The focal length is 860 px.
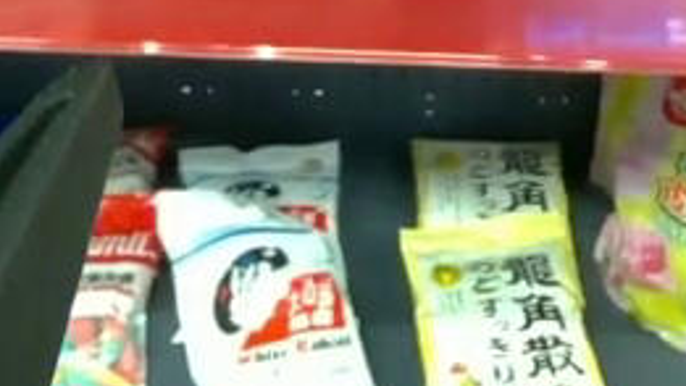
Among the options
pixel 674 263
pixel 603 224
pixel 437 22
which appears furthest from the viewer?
pixel 603 224

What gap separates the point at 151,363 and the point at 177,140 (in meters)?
0.21

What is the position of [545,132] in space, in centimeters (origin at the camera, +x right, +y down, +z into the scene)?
(18.1, -5.4, 76.1)

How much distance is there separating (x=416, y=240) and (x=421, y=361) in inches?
3.95

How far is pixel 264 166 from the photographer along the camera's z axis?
0.75 metres

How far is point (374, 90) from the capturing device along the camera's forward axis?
74.0cm

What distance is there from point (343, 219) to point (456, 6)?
1.453 feet

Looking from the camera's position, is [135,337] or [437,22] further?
[135,337]

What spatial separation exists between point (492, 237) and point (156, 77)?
12.52 inches

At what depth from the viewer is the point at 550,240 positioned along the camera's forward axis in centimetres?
69.3

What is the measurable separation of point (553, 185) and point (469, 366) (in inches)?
7.32

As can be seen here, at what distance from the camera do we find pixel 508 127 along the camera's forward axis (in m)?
0.76

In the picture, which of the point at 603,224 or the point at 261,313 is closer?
the point at 261,313

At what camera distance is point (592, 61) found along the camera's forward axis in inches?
12.27

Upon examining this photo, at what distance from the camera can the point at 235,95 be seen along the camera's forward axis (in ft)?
2.48

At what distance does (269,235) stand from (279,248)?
1.3 centimetres

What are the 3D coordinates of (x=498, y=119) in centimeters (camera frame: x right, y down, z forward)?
(13.8, -6.5, 75.6)

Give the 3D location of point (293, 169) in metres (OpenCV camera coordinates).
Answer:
(-0.042, -0.021, 0.756)

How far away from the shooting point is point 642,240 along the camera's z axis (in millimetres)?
622

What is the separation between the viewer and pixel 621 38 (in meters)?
0.31

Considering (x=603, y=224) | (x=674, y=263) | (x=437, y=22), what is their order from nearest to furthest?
(x=437, y=22) → (x=674, y=263) → (x=603, y=224)

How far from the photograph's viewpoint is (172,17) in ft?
1.05
